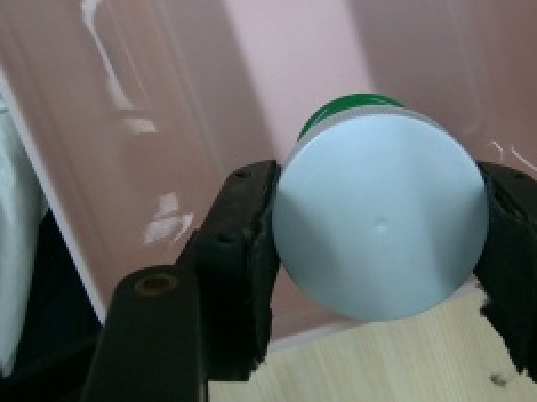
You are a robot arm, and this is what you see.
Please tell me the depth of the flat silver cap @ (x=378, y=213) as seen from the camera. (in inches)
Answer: 3.5 inches or so.
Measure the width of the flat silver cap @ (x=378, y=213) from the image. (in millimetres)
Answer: 39 millimetres
